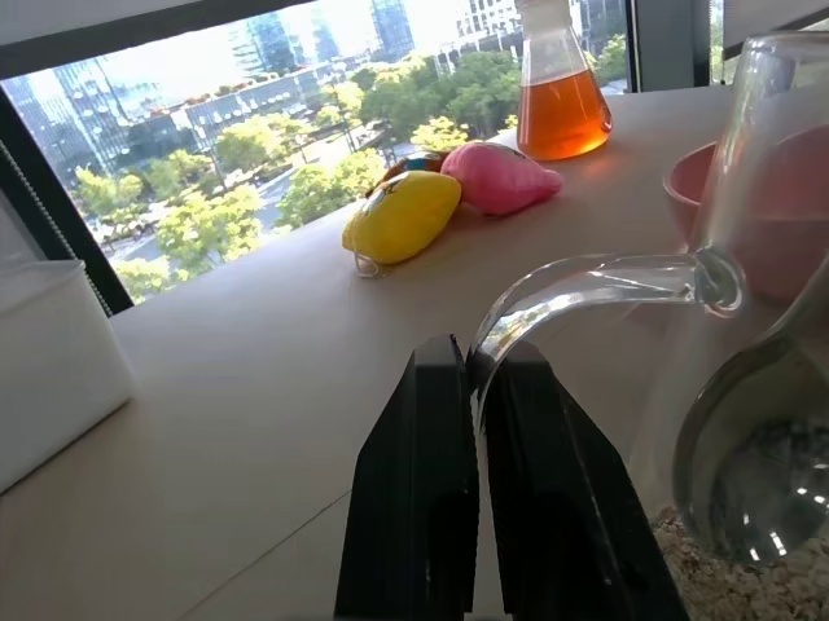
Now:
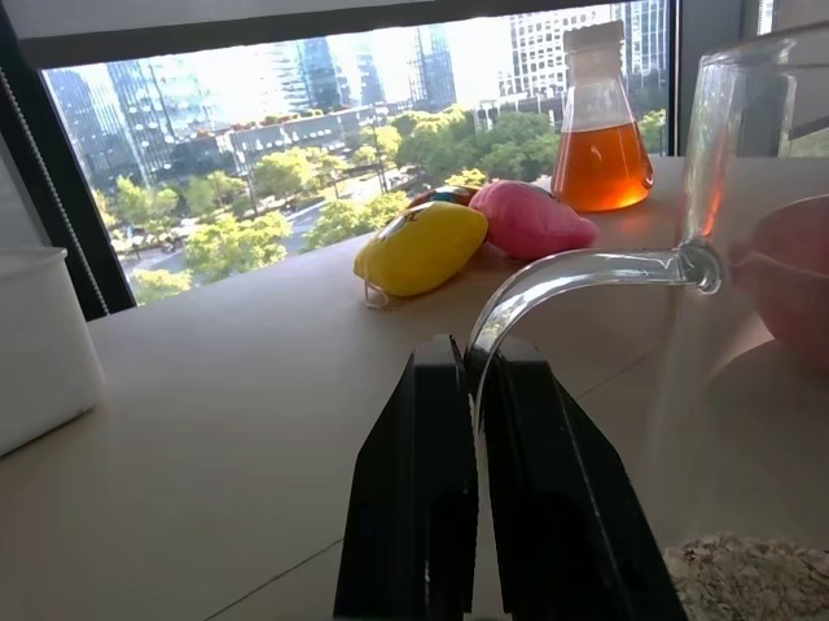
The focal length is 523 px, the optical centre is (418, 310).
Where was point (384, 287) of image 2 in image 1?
[372, 257]
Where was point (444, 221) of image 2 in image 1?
[421, 190]
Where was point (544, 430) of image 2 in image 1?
on the gripper
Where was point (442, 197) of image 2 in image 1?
[415, 164]
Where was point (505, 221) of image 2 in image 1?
[477, 183]
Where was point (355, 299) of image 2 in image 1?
[347, 271]
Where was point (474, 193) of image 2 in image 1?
[445, 157]
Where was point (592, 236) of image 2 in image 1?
[558, 185]
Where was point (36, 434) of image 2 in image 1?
[83, 431]
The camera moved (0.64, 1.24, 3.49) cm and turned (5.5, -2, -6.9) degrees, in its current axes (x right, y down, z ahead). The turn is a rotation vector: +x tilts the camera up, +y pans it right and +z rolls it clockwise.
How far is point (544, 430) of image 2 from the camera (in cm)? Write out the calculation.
In image 1: it moves with the camera, so can't triangulate
Depth ≈ 6.8 cm
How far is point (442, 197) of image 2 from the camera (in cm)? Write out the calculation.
In image 1: (415, 164)
Lens distortion: small
Without the rotation = (415, 164) rotated by (-5.5, 2, 6.9) degrees = (447, 218)
Shift in y = 218 - 197 = 21 px
Pixels from centre = 218 - 310 = -92 px
Depth = (focal length · move down - pixels from centre · move ahead) / shift = (523 · 1.24 - (-92) · 3.49) / 21 = (648.52 - (-321.08)) / 21 = 969.6 / 21 = 46.2 cm
